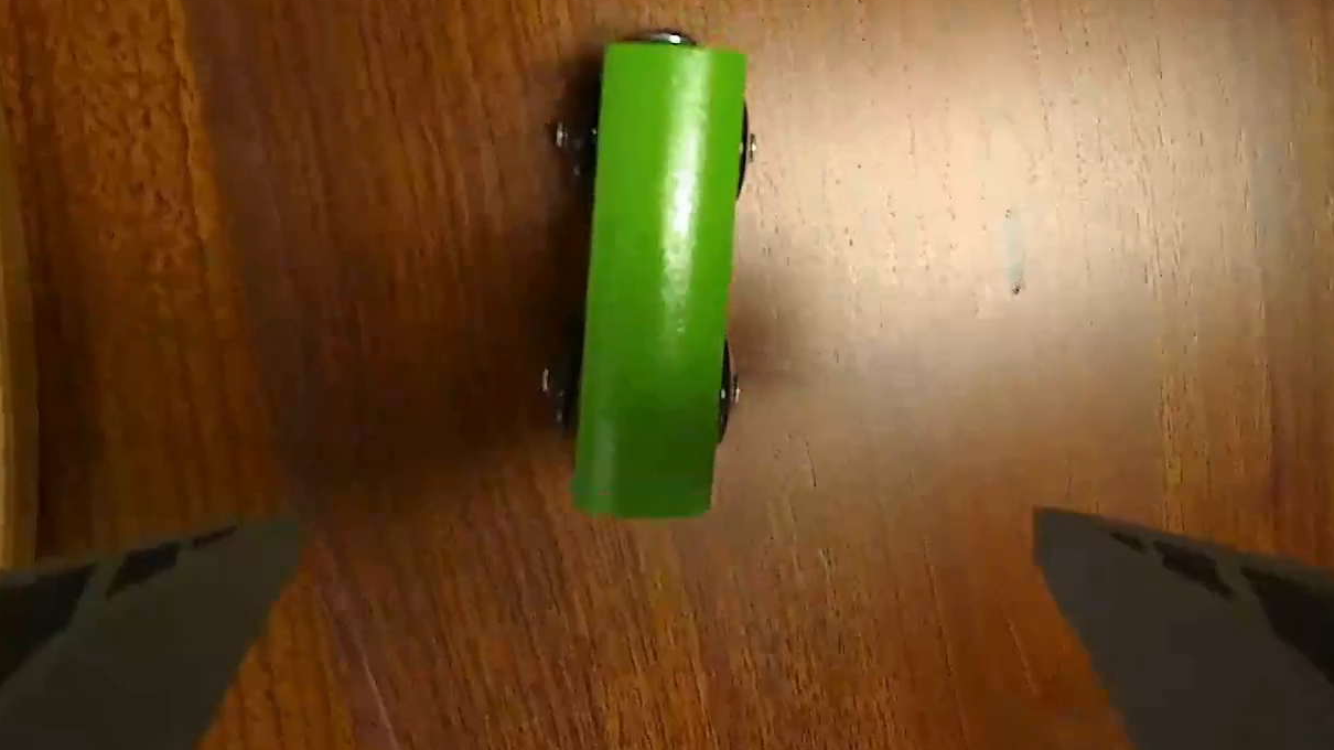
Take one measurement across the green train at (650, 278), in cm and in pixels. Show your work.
Physical span ≈ 7.4 cm
Edge pixels: (643, 518), (658, 33)
Span in the image = √((658 − 643)² + (518 − 33)²) = 485 px
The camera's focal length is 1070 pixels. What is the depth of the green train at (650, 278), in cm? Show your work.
Distance from the camera = focal length × physical span ÷ span in the image = 1070 × 7.4 ÷ 485 = 16.3 cm
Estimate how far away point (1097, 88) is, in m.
0.20
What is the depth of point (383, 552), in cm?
19.6
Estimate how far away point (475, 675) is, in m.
0.20
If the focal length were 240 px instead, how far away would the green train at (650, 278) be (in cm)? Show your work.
Distance from the camera = focal length × physical span ÷ span in the image = 240 × 7.4 ÷ 485 = 3.7 cm
